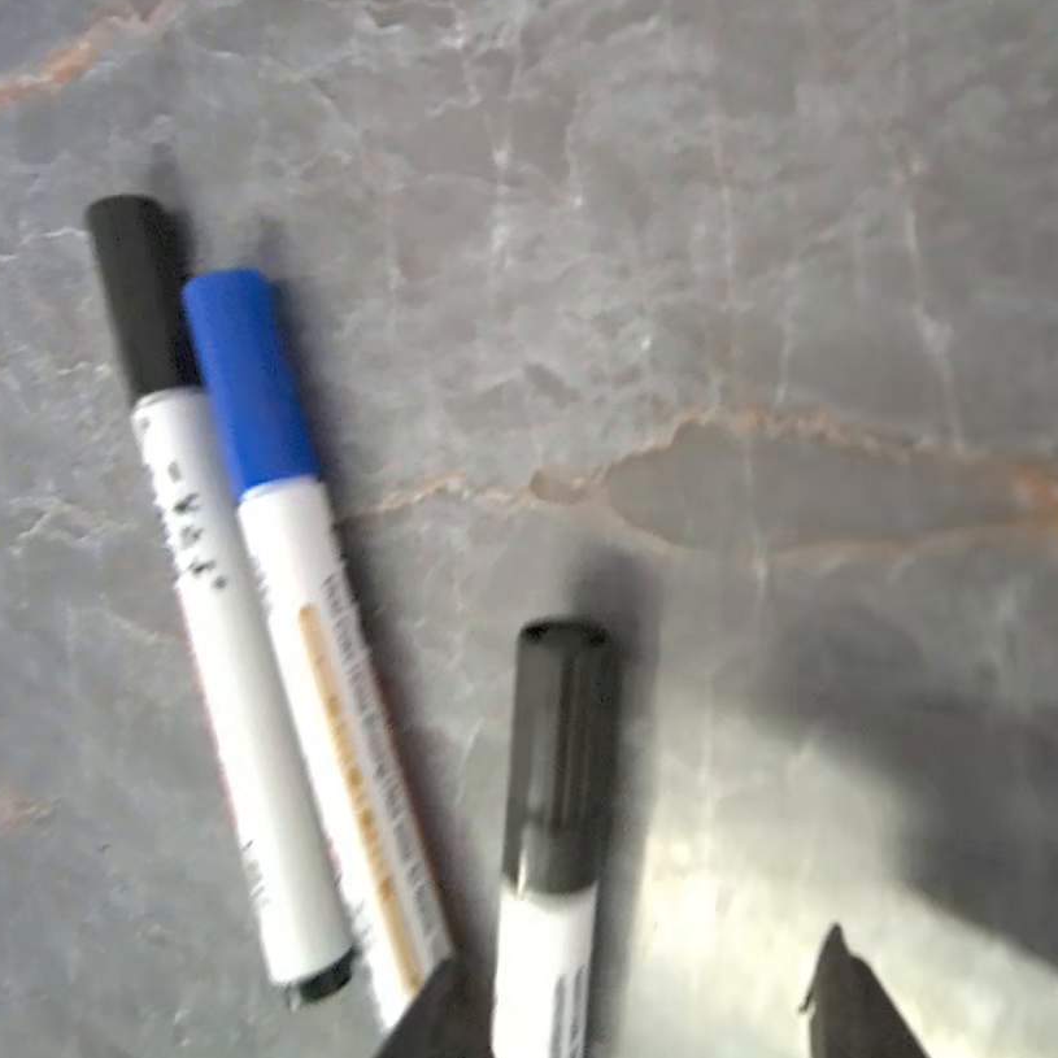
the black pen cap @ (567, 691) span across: 1.4 centimeters
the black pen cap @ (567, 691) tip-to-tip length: 3.6 centimeters
